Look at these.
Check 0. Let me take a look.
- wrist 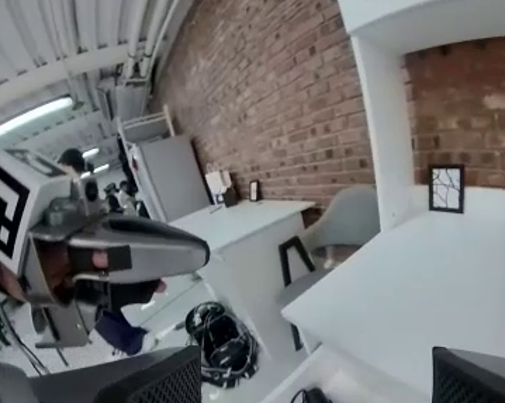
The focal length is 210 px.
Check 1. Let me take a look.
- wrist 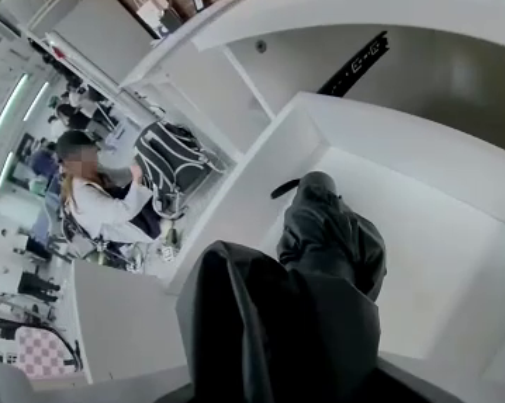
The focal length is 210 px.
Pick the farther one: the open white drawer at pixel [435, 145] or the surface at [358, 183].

the surface at [358, 183]

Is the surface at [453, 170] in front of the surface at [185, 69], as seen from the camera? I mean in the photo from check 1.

yes

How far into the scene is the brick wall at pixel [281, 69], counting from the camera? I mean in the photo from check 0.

roughly 1.030 m

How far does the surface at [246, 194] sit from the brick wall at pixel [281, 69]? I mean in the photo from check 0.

roughly 0.958 m

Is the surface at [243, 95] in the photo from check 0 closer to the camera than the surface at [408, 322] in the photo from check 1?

no

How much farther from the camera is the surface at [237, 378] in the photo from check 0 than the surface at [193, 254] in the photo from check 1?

0.682 m

